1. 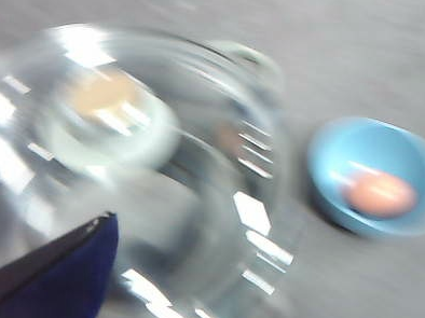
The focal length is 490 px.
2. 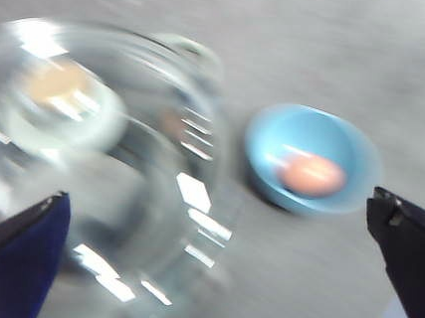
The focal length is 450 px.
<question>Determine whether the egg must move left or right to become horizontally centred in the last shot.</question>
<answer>Left</answer>
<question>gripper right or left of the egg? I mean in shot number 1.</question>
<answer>Left</answer>
